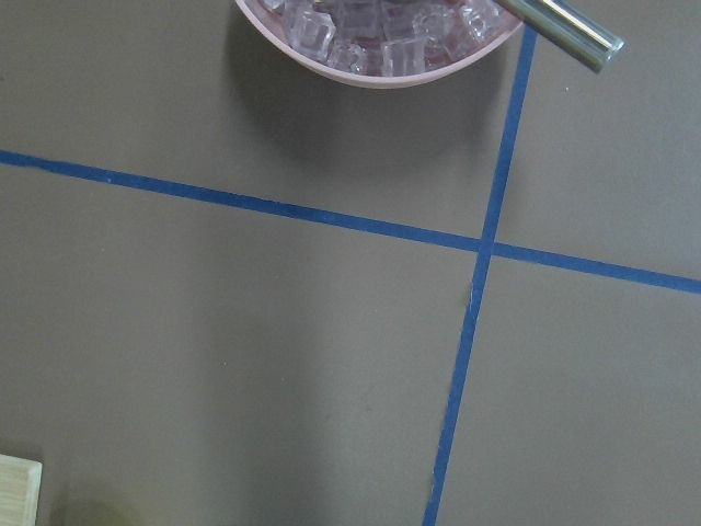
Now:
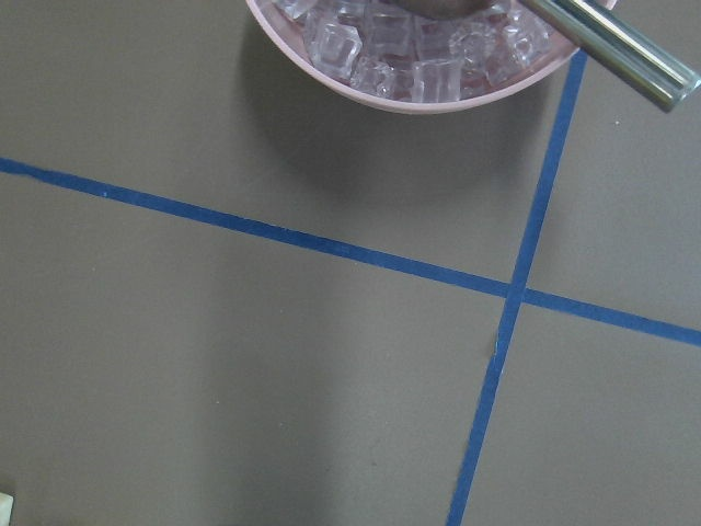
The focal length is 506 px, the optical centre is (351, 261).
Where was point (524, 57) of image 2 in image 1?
[478, 33]
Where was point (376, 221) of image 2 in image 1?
[357, 190]
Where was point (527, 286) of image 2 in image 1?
[496, 240]
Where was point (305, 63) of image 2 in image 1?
[285, 46]
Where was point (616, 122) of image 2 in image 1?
[566, 88]
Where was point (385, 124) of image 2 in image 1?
[360, 101]
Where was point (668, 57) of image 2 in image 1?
[595, 26]
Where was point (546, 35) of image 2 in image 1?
[496, 13]
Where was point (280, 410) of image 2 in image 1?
[282, 366]
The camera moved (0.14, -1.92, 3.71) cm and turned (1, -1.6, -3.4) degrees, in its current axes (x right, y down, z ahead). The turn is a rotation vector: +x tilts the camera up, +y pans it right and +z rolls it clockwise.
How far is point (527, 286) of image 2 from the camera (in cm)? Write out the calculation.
In image 1: (496, 240)
Lens distortion: small
Without the rotation = (496, 240) rotated by (-1, 1.6, 3.4) degrees = (512, 258)
Shift in y = 258 − 286 = -28 px
Pixels from centre = 258 − 261 = -3 px
Depth = (focal length × move down − pixels from centre × move ahead) ÷ shift = (506 × (-1.92) − (-3) × 3.71) ÷ (-28) = (-971.52 − (-11.13)) ÷ (-28) = -960.39 ÷ (-28) = 34.3 cm
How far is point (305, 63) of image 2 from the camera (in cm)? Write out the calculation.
In image 1: (285, 46)
Lens distortion: small
Without the rotation = (285, 46) rotated by (-1, 1.6, 3.4) degrees = (312, 54)
Shift in y = 54 − 63 = -9 px, too small to triangulate
Estimated depth ≈ 24.4 cm
